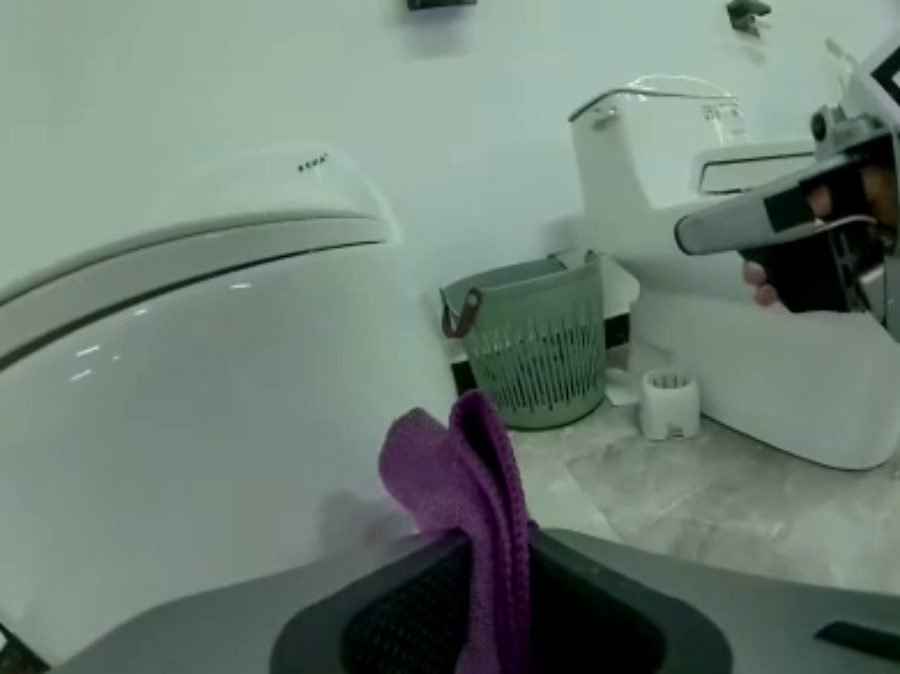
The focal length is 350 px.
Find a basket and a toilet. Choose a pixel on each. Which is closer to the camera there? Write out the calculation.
Basket: pixel (530, 327), depth ≈ 61.8 cm
Toilet: pixel (659, 139), depth ≈ 54.5 cm
Compare the depths: 54.5 < 61.8
Answer: toilet
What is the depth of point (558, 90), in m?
0.784
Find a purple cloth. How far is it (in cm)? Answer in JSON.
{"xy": [454, 477], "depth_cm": 10.1}
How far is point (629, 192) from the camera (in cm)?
56.4
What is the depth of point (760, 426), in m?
0.488
